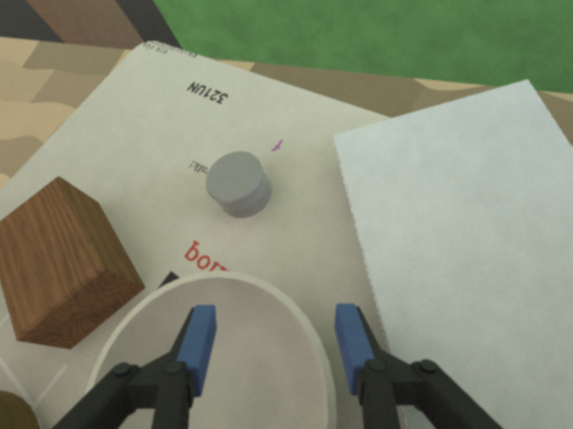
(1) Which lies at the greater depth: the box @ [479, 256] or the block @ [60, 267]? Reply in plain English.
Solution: Depth comparison of the box @ [479, 256] and the block @ [60, 267]: the farther is the block.
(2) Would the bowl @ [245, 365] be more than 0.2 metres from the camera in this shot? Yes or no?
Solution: No.
